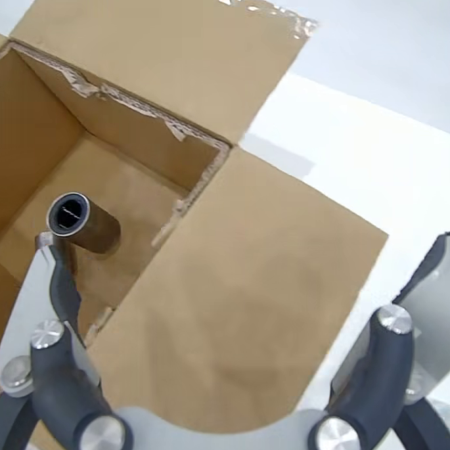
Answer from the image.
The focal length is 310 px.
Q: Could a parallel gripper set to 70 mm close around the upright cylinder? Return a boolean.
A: true
